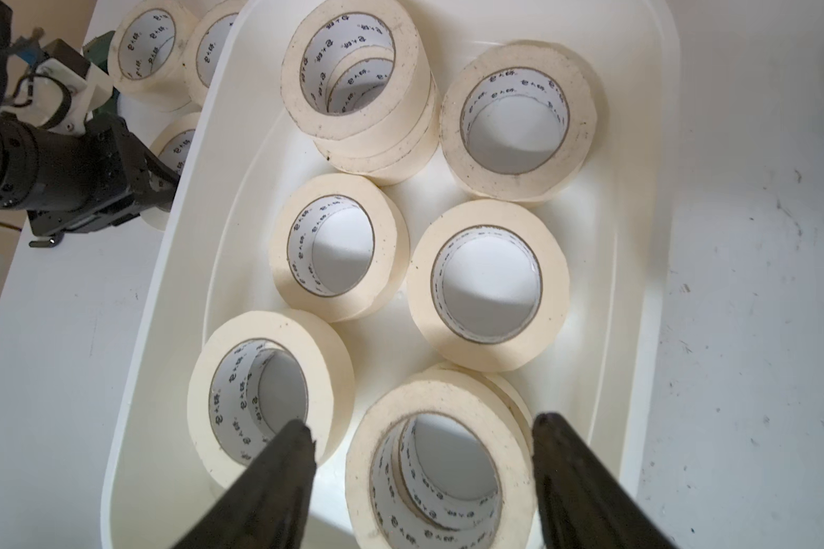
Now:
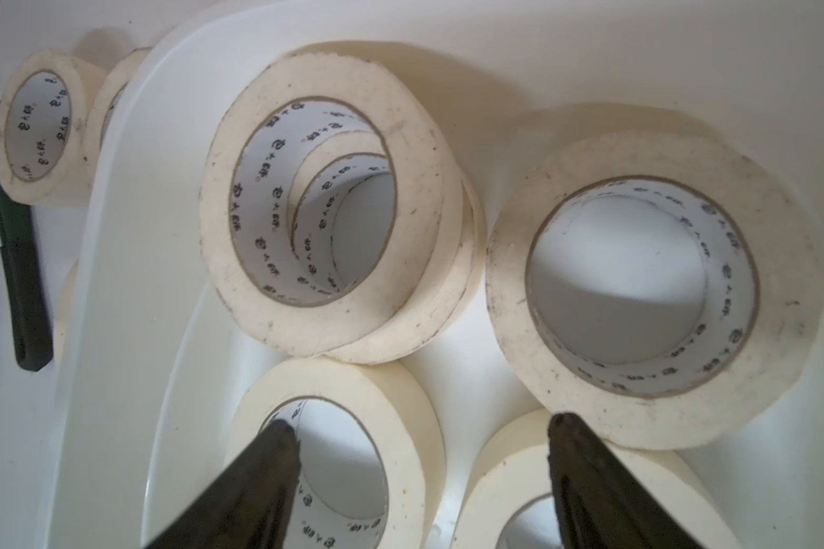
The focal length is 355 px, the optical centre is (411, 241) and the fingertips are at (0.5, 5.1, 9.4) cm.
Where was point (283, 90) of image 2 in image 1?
[338, 8]
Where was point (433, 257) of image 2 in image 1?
[412, 91]
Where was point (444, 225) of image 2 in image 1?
[418, 78]
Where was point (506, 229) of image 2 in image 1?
[452, 95]
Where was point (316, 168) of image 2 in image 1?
[346, 66]
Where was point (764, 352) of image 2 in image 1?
[570, 147]
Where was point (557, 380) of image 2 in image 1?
[473, 170]
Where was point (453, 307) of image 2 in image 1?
[420, 140]
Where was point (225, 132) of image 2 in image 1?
[301, 30]
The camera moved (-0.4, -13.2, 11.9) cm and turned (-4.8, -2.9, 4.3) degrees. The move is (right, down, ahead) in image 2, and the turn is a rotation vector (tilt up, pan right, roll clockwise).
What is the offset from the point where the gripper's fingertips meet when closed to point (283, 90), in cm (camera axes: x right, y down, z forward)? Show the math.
Match in image 1: (338, 8)
Lens distortion: small, but non-square pixels can throw off triangulation
Depth by eye ≈ 15.2 cm
Right of the camera ≈ -5.5 cm
Down from the camera ≈ -6.1 cm
Offset = (right, down, depth) − fingertips = (-5.5, -6.1, 15.2) − (0.5, 5.1, 9.4) = (-6.0, -11.2, 5.8) cm
Between the fingers? no
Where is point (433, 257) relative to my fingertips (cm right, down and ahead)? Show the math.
Match in image 1: (412, 91)
Lens distortion: small, but non-square pixels can throw off triangulation
Depth by eye ≈ 13.1 cm
Right of the camera = (x − centre x) × depth / focal length = (433 − 411) × 13.1 / 355 = 0.8 cm
Down from the camera = (y − centre y) × depth / focal length = (257 − 241) × 13.1 / 355 = 0.6 cm
Offset = (right, down, depth) − fingertips = (0.8, 0.6, 13.1) − (0.5, 5.1, 9.4) = (0.3, -4.5, 3.7) cm
Between the fingers? no
